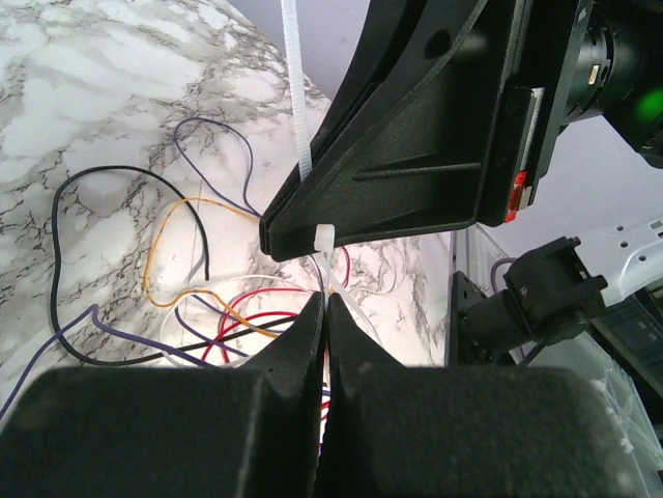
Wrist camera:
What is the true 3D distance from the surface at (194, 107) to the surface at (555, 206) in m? As the crow flies, the surface at (194, 107) to the surface at (555, 206) is 0.611 meters.
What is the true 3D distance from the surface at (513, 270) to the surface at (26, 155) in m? As the crow flies, the surface at (513, 270) to the surface at (26, 155) is 0.414 meters.
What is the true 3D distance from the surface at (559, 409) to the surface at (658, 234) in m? As the crow flies, the surface at (559, 409) to the surface at (658, 234) is 0.423 meters.
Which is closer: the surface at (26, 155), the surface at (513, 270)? Between the surface at (26, 155) and the surface at (513, 270), the one that comes first in depth is the surface at (26, 155).
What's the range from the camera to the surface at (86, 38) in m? The camera's distance to the surface at (86, 38) comes out to 0.337 meters.
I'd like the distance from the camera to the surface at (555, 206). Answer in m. The surface at (555, 206) is at a depth of 0.699 meters.
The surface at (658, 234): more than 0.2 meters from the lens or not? Yes.
